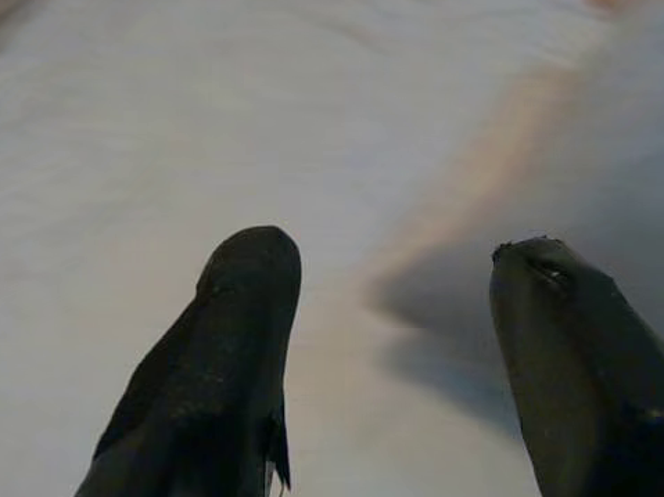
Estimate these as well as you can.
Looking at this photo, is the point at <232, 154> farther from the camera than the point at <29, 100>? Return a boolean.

false

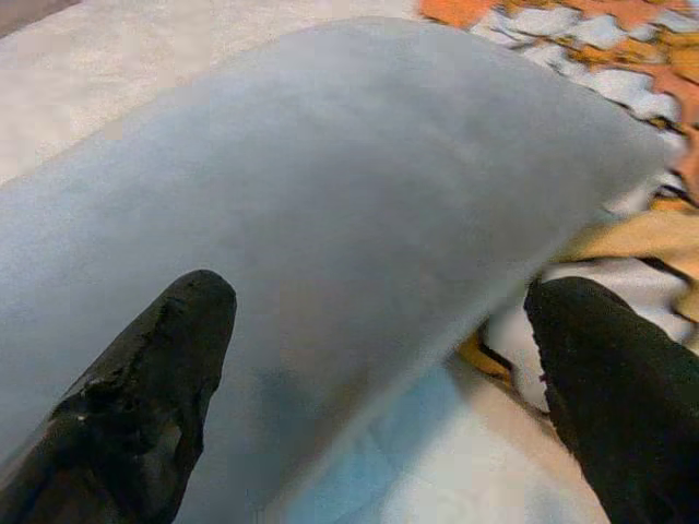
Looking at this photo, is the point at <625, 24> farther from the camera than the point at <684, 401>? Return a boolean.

true

